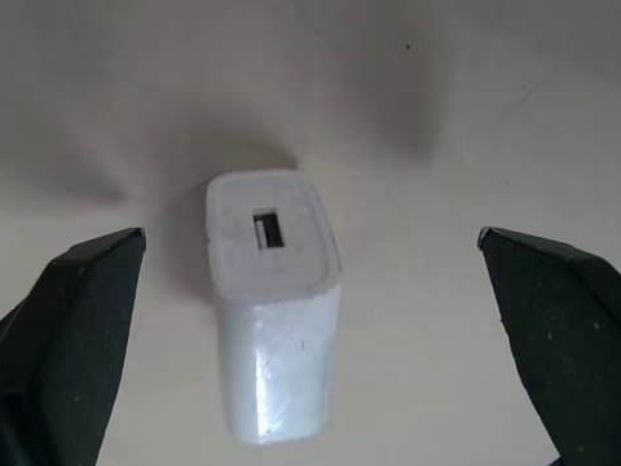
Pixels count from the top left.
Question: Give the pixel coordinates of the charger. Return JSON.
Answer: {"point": [273, 298]}

